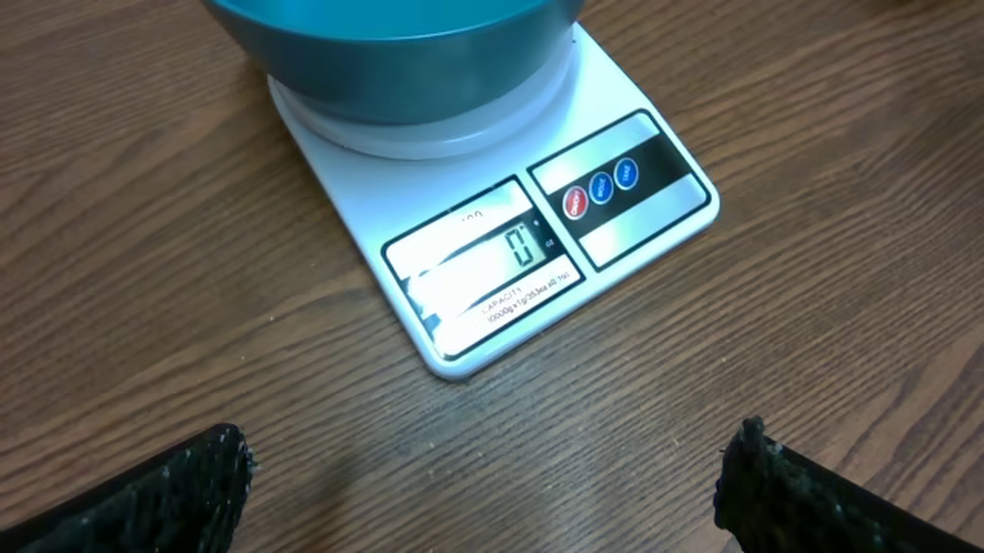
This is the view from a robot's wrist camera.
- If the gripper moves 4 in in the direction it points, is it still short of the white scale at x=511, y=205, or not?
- yes
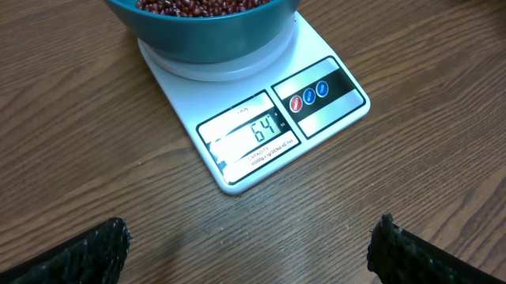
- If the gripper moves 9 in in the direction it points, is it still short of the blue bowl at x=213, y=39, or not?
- no
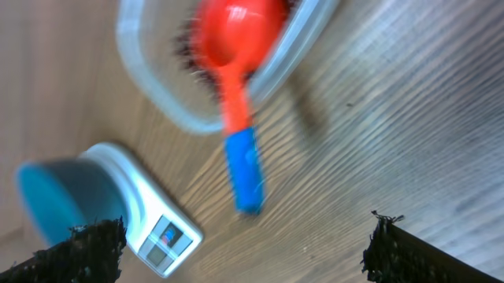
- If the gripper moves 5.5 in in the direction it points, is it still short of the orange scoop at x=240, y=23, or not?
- no
